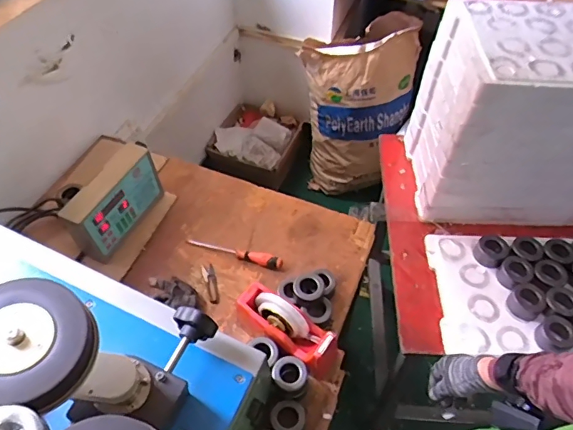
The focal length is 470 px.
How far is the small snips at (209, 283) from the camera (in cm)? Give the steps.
Opposite edges: (206, 265), (216, 303)
Real size ≈ 8.5 cm
Size in pixels = √((216 - 206)² + (303 - 265)²) = 39 px
Distance from the camera = focal length · real size / size in pixels = 470 · 8.5 / 39 = 102.4 cm
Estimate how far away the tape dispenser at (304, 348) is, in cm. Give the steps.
Opposite edges: (240, 294), (336, 362)
Real size ≈ 22.1 cm
Size in pixels = √((336 - 240)² + (362 - 294)²) = 118 px
Distance from the camera = focal length · real size / size in pixels = 470 · 22.1 / 118 = 88.0 cm
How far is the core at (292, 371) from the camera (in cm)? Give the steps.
Opposite edges: (271, 374), (308, 374)
Real size ≈ 6.5 cm
Size in pixels = 308 - 271 = 37 px
Distance from the camera = focal length · real size / size in pixels = 470 · 6.5 / 37 = 82.6 cm
